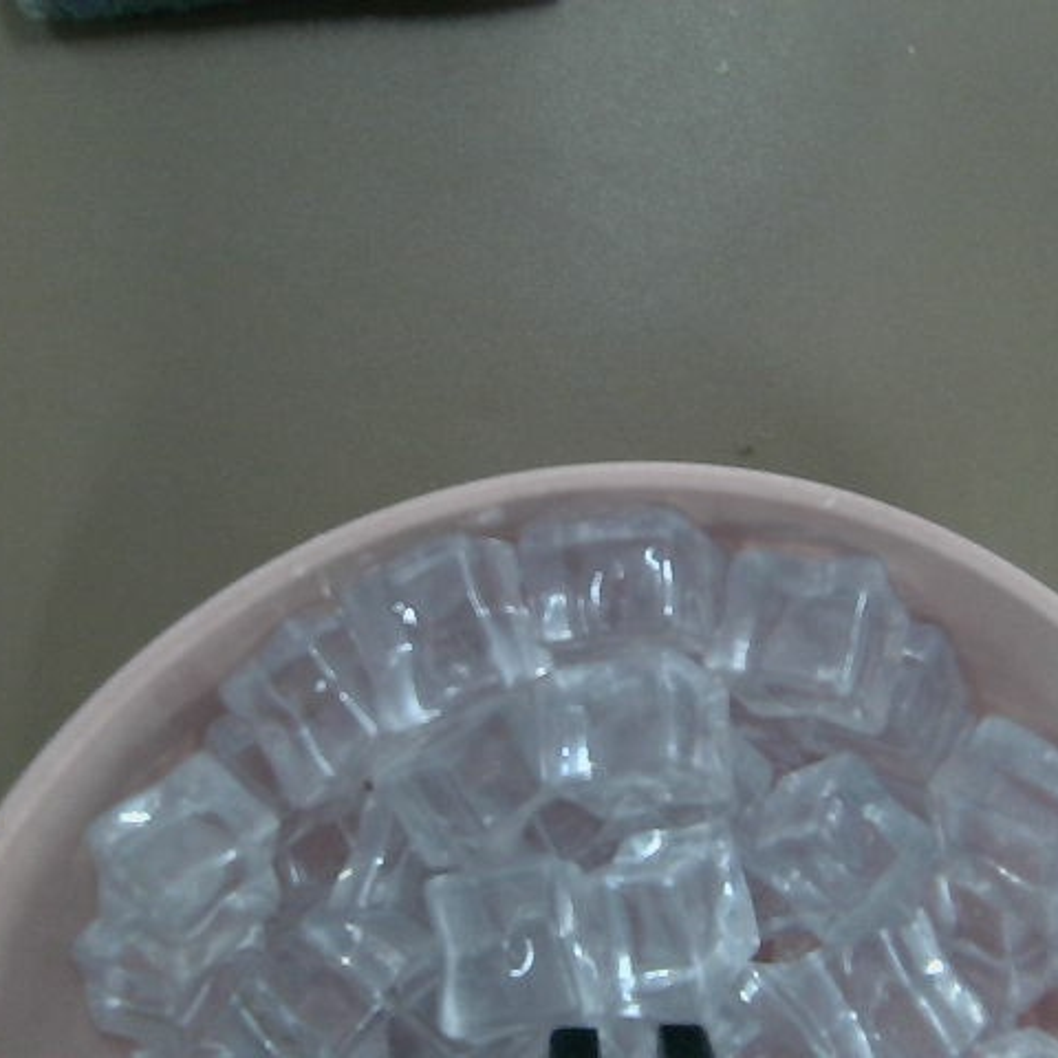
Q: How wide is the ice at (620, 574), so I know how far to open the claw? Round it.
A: I'd estimate 0.02 m.
